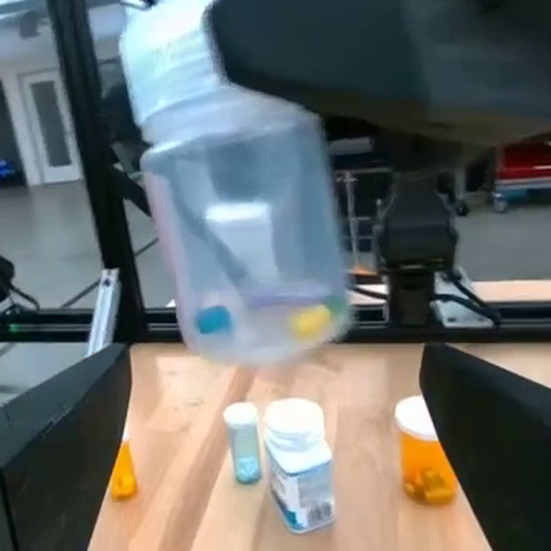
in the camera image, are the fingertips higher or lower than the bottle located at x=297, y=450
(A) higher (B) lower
(A)
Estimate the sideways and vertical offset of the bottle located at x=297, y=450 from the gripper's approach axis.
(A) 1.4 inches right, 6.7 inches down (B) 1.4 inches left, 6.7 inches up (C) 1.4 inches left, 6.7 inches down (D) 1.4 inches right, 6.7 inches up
(A)
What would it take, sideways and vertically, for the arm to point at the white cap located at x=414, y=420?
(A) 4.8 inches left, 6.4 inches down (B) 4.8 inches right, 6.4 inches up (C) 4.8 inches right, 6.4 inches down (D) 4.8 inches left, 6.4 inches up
(C)
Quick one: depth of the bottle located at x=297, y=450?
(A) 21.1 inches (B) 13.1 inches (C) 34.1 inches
(B)
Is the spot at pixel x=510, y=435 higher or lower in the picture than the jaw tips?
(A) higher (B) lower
(B)
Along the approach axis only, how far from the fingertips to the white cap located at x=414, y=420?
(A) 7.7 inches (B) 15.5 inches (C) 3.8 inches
(A)
